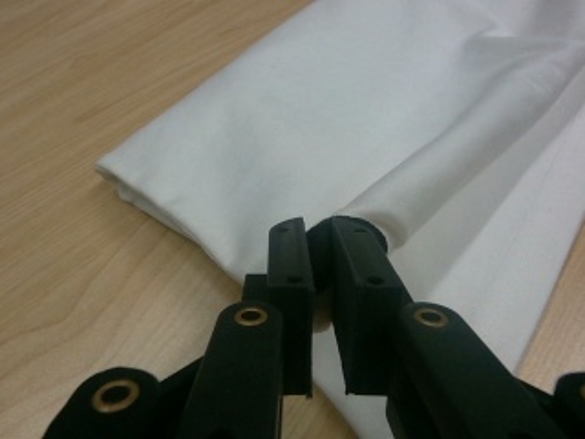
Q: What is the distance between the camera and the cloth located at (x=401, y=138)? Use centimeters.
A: 17.8 cm
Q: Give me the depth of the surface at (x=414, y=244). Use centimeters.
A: 14.4 cm
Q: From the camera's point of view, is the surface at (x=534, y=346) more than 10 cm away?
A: yep
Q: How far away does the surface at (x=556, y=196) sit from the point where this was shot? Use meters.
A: 0.171 m
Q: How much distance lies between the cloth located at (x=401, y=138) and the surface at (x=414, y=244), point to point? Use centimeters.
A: 5.6 cm
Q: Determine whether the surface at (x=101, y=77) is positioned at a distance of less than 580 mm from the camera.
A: yep
